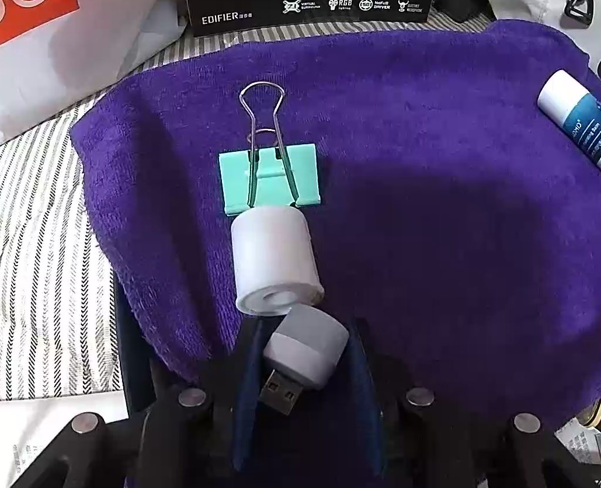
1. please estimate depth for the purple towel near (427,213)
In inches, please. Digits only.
6.1
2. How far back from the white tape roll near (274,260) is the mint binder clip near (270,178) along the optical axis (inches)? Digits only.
1.4
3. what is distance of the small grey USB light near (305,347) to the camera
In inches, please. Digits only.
4.2
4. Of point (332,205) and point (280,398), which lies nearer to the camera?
point (280,398)
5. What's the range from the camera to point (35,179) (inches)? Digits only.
6.9
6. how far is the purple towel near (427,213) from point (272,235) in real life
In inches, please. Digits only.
3.0
